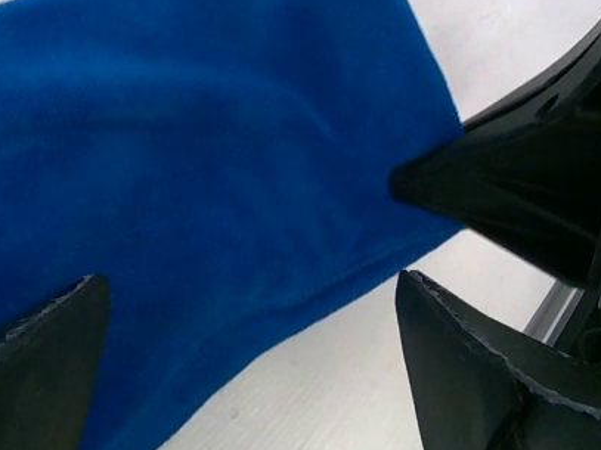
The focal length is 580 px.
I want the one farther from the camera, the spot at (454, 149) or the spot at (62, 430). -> The spot at (454, 149)
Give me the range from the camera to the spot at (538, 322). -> 371 mm
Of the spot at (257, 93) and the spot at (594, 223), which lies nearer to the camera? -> The spot at (594, 223)
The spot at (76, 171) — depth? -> 177 mm
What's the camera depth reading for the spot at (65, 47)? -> 176 mm
